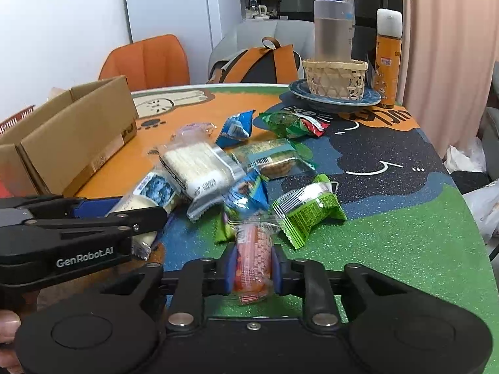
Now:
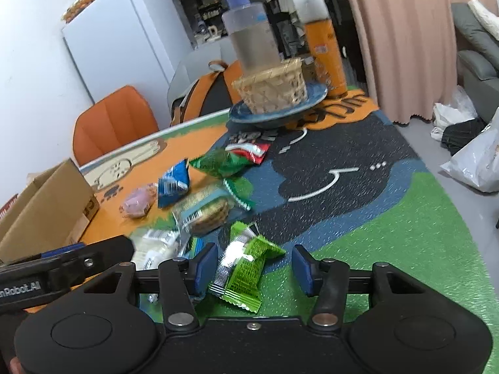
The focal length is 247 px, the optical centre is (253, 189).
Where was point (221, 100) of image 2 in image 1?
[266, 74]
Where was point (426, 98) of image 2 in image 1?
[443, 138]
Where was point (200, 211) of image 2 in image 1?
[269, 158]
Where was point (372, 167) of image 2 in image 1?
[413, 169]
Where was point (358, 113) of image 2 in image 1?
[402, 125]
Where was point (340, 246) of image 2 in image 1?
[387, 218]
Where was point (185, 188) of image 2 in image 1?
[247, 136]
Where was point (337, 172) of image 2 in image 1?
[386, 163]
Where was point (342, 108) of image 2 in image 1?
[389, 116]
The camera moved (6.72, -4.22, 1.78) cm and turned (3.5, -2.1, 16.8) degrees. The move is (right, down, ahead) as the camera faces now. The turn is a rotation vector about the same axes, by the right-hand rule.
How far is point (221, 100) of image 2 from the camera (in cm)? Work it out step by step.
In image 1: (266, 74)
Lens distortion: too large to triangulate
Depth ≈ 73.3 cm
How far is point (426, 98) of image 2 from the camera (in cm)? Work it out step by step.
In image 1: (443, 138)
Lens distortion: too large to triangulate
Depth ≈ 134.2 cm
